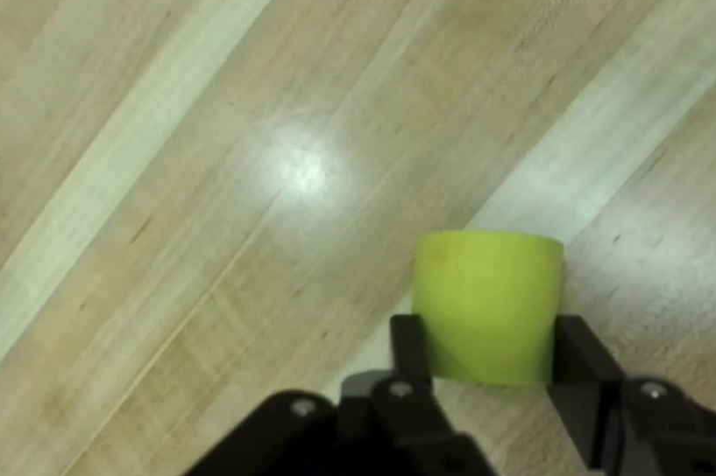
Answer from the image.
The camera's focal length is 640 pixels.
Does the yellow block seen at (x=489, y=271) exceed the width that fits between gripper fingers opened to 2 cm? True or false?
true
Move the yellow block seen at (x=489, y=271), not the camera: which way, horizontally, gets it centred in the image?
left
